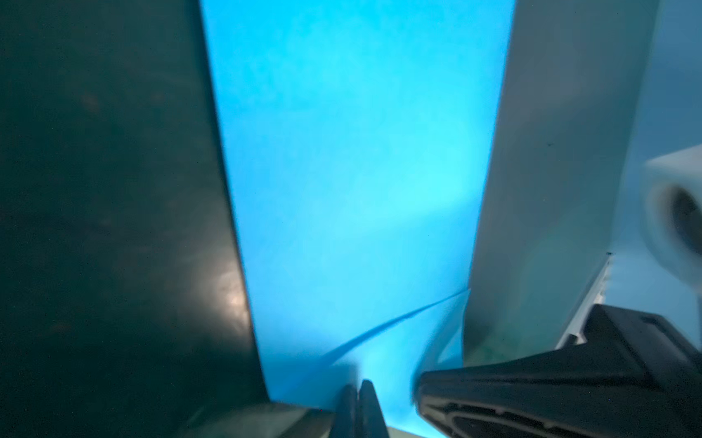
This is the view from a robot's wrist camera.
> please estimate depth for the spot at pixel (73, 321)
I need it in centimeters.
4.8
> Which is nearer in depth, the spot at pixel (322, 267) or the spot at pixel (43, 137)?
spot at pixel (43, 137)
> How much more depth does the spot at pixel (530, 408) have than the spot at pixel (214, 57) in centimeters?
4.8
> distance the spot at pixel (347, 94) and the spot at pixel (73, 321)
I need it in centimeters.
6.8
